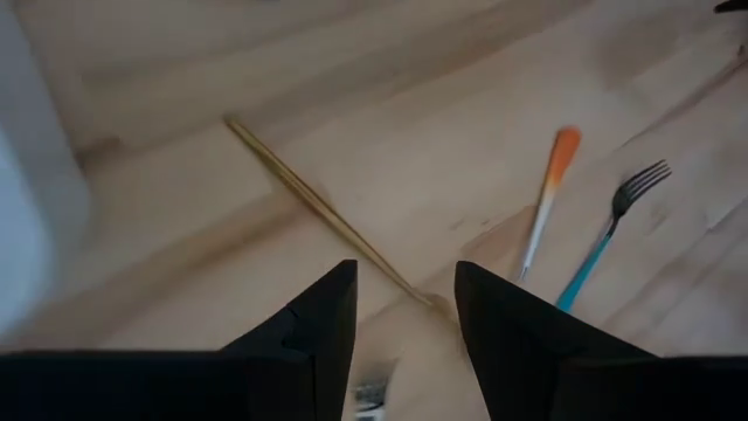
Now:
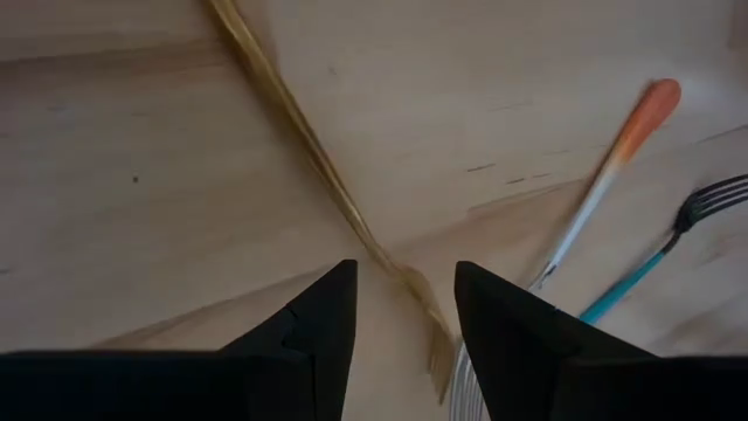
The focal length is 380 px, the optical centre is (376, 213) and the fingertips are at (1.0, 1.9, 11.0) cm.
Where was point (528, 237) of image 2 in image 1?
[506, 253]
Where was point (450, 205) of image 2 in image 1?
[448, 248]
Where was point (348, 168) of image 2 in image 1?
[382, 247]
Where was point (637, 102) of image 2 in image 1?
[553, 147]
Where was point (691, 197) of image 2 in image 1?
[618, 191]
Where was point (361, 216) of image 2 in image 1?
[395, 272]
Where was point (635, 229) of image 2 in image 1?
[582, 226]
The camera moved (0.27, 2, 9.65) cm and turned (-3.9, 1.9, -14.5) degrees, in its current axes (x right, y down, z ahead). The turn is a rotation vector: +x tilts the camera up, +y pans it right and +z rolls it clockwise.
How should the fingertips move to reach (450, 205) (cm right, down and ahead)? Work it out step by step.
Match in image 1: (448, 248)
Lens distortion: small
Without the rotation = (448, 248) rotated by (3.9, -1.9, 14.5) degrees = (427, 237)
Parallax in y = 237 - 205 = 32 px
Pixels from centre = 237 - 213 = 24 px
Depth = (focal length * move down - pixels from centre * move ahead) / parallax = (380 * 2 - 24 * 9.65) / 32 = (760 - 231.6) / 32 = 528.4 / 32 = 16.5 cm
Right of the camera = (x - centre x) * depth / focal length = (450 - 376) * 16.5 / 380 = 3.2 cm
Down from the camera = (y - centre y) * depth / focal length = (205 - 213) * 16.5 / 380 = -0.3 cm
Offset = (right, down, depth) - fingertips = (3.2, -0.3, 16.5) - (1.0, 1.9, 11.0) = (2.2, -2.2, 5.5) cm
If I closed now, would that point be between the fingertips? no
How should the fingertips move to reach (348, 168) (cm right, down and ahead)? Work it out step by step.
Match in image 1: (382, 247)
Lens distortion: small
Without the rotation = (382, 247) rotated by (3.9, -1.9, 14.5) degrees = (364, 220)
Parallax in y = 220 - 168 = 52 px
Pixels from centre = 220 - 213 = 7 px
Depth = (focal length * move down - pixels from centre * move ahead) / parallax = (380 * 2 - 7 * 9.65) / 52 = (760 - 67.55) / 52 = 692.45 / 52 = 13.3 cm
Right of the camera = (x - centre x) * depth / focal length = (348 - 376) * 13.3 / 380 = -1.0 cm
Down from the camera = (y - centre y) * depth / focal length = (168 - 213) * 13.3 / 380 = -1.6 cm
Offset = (right, down, depth) - fingertips = (-1.0, -1.6, 13.3) - (1.0, 1.9, 11.0) = (-2.0, -3.5, 2.3) cm
If I closed now, would that point be between the fingertips? no
